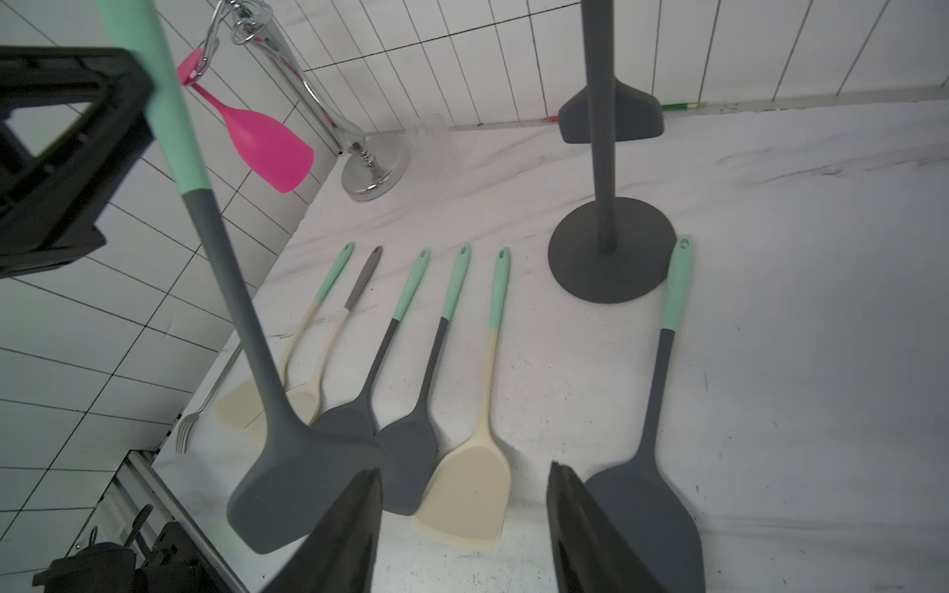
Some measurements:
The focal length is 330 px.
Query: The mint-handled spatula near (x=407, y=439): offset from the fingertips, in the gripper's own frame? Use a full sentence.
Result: The fingertips will meet the mint-handled spatula near (x=407, y=439) after a gripper-frame move of 0.065 m left, 0.220 m down and 0.210 m forward.
